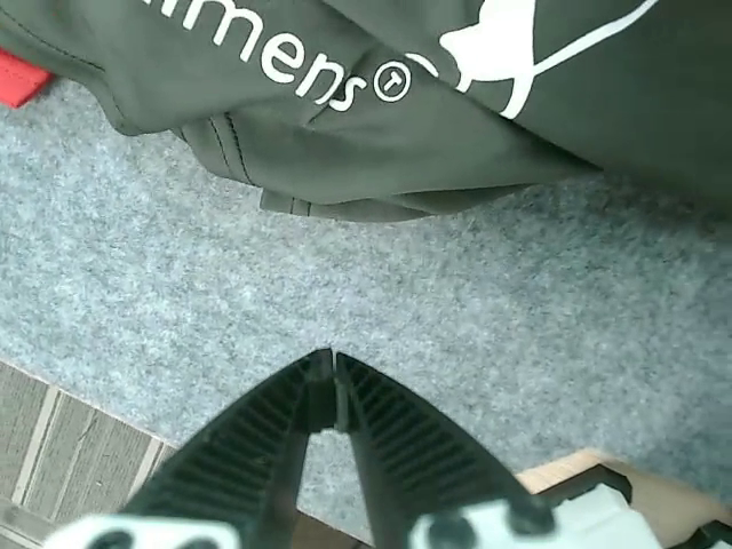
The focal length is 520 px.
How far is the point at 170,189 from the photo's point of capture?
20.2cm

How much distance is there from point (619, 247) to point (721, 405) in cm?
7.6

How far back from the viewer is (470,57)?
0.14m

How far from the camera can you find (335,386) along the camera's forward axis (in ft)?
0.40

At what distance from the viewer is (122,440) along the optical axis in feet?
3.05

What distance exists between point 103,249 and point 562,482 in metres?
0.21

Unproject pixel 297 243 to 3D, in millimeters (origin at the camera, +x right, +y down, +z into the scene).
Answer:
(-26, -13, 202)

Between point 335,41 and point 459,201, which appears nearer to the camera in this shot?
point 335,41

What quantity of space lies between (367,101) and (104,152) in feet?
0.35

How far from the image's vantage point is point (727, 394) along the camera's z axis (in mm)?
197

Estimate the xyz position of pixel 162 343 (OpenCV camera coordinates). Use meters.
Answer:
(-0.085, 0.029, 0.220)

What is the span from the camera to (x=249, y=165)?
17.9 cm

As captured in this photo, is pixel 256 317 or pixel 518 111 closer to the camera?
pixel 518 111

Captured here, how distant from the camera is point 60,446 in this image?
96.9cm

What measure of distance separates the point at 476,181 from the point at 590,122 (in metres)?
0.04

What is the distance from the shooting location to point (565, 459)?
0.701 feet

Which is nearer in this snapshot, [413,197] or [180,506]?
[180,506]

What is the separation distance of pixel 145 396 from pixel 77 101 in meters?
0.12

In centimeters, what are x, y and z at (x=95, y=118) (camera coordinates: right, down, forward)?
(-10.2, -6.0, 19.7)

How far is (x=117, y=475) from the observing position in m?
0.97

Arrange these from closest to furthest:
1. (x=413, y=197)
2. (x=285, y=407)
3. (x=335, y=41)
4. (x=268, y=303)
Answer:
(x=285, y=407), (x=335, y=41), (x=413, y=197), (x=268, y=303)

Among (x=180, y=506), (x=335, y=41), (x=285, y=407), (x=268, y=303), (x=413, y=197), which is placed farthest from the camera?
(x=268, y=303)

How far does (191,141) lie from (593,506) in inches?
8.23
